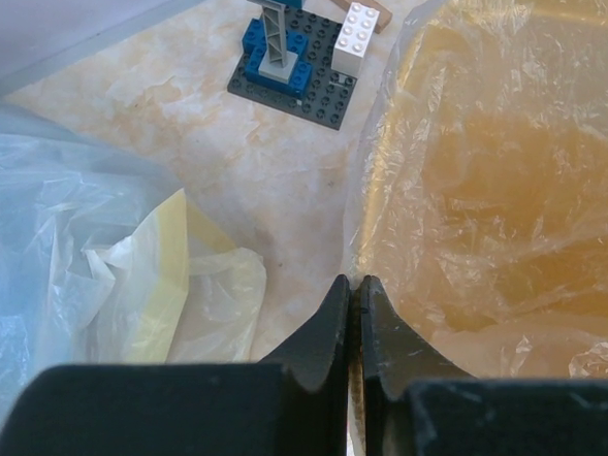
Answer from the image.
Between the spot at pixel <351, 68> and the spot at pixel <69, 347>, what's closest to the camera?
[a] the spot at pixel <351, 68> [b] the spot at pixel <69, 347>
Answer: [b] the spot at pixel <69, 347>
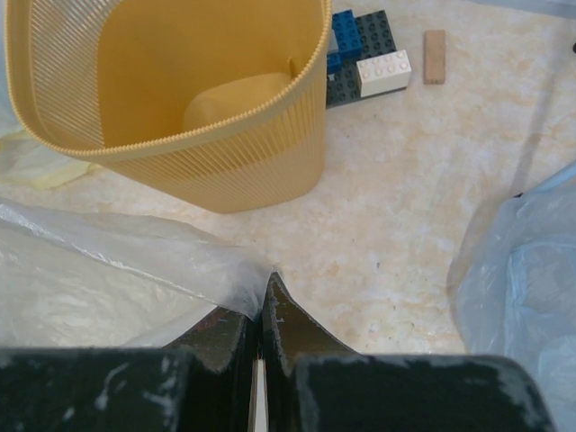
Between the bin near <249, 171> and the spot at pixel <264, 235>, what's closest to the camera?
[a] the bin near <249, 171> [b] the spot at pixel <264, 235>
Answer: [a] the bin near <249, 171>
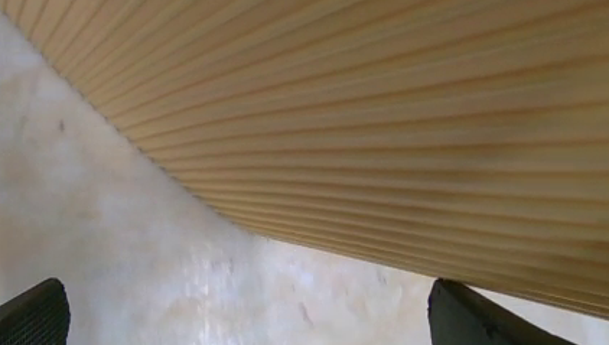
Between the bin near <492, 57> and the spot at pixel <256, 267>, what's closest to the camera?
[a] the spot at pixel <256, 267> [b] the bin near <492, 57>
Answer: [b] the bin near <492, 57>
